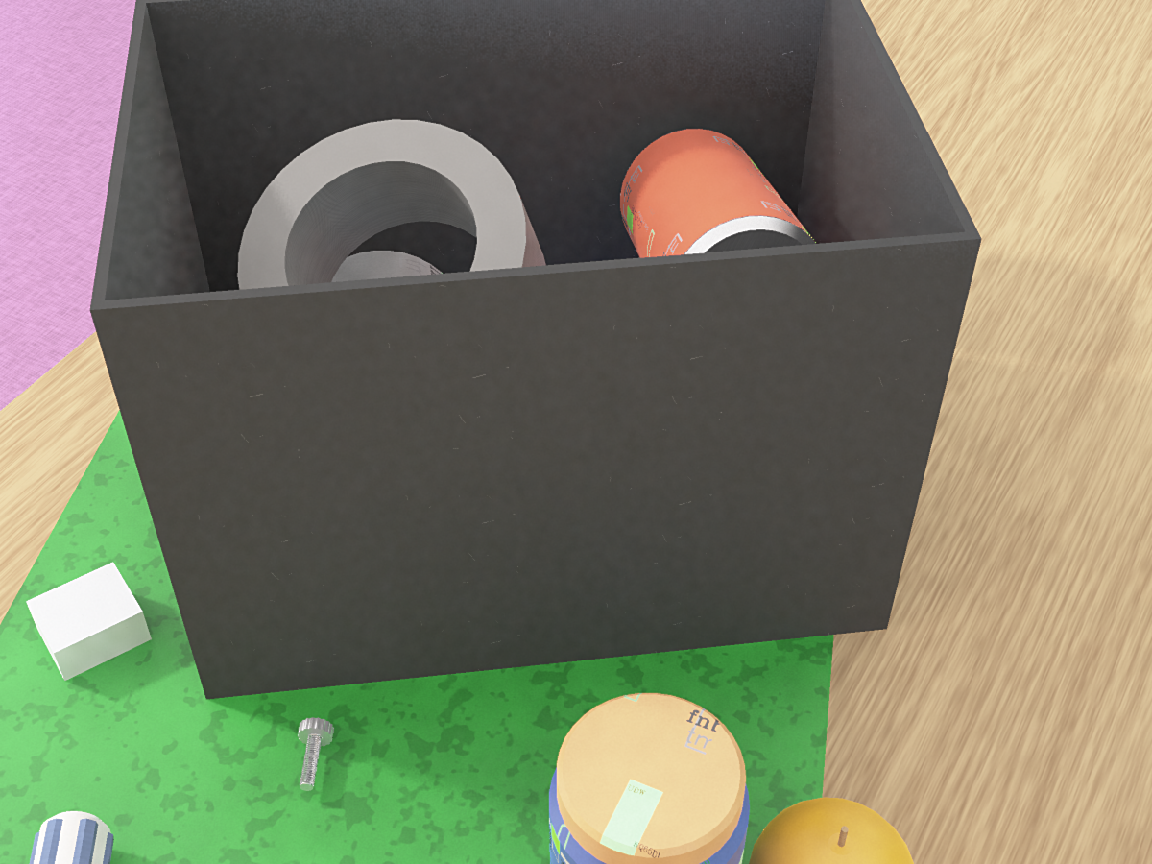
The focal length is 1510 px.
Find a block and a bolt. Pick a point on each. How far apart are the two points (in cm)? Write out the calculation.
Block: pixel (89, 620), depth ≈ 65.4 cm
Bolt: pixel (313, 740), depth ≈ 62.4 cm
Gap across the image ≈ 11.2 cm
Depth gap = 65.4 − 62.4 = 3.0 cm
Total distance = √(gap across the image² + depth gap²) = √(11.2² + 3.0²) = 11.6 cm
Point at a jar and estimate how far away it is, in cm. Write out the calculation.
Pixel: (648, 786)
Edge pixels: (552, 778), (745, 778)
Size in the image = 745 − 552 = 193 px
Physical size ≈ 6.4 cm
Distance from the camera = focal length × physical size / size in the image = 1510 × 6.4 / 193 = 50.1 cm
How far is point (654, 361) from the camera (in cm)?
54.1
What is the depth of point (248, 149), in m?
0.69
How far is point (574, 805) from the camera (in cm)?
49.5
